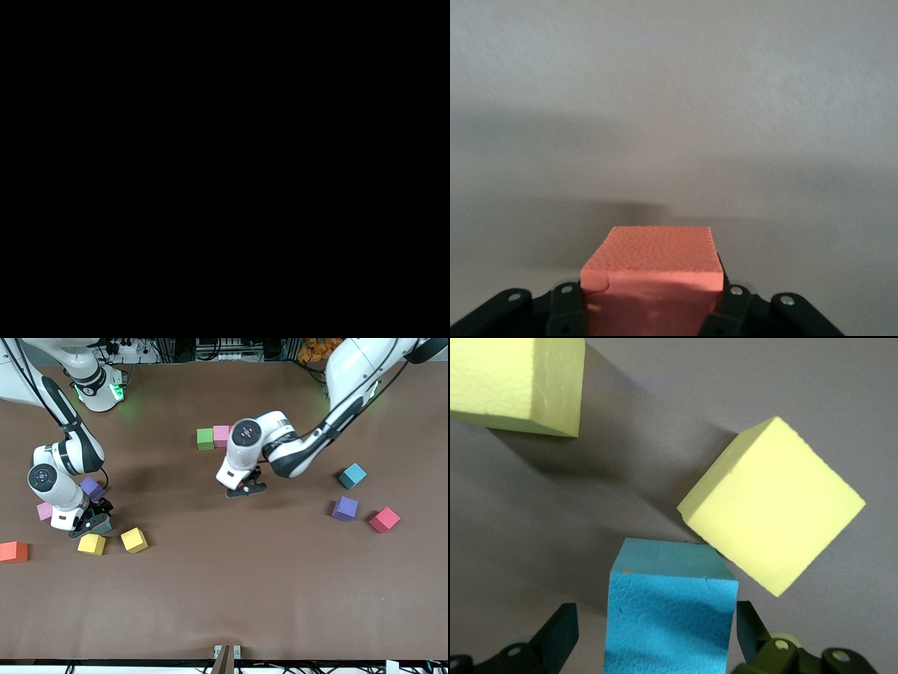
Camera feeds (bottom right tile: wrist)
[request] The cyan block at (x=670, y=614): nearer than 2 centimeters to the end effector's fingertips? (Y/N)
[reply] N
